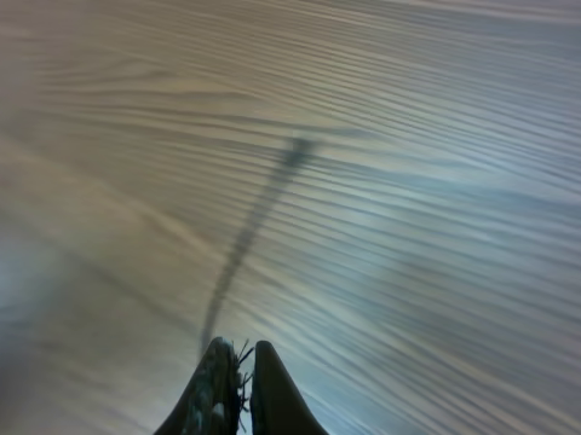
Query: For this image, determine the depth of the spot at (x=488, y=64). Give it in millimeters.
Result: 270 mm, roughly.
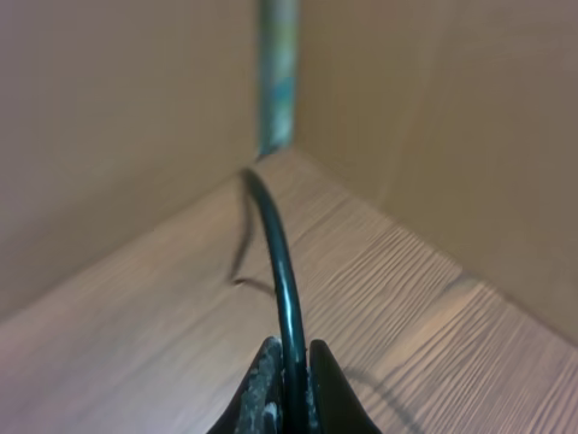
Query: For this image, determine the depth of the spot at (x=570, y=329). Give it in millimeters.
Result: 492 mm, roughly.
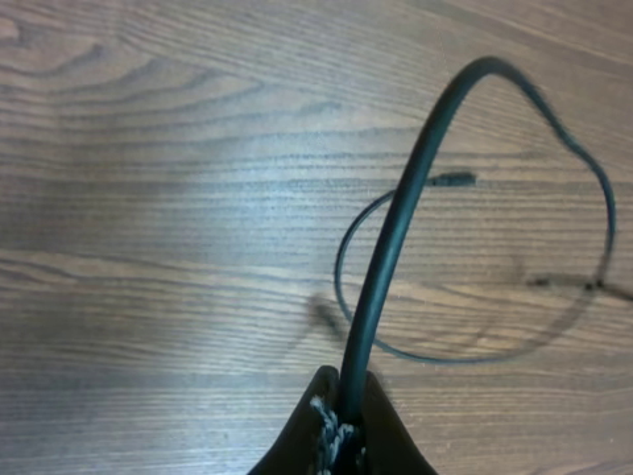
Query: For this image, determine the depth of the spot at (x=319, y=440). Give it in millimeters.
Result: 63 mm, roughly.
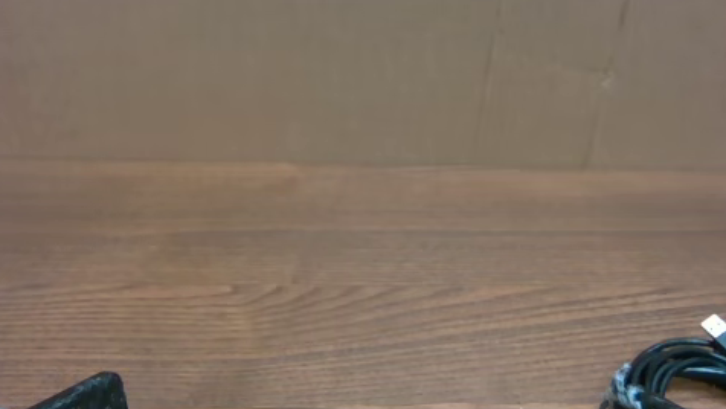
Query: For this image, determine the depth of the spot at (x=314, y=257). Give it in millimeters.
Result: 439 mm, roughly.
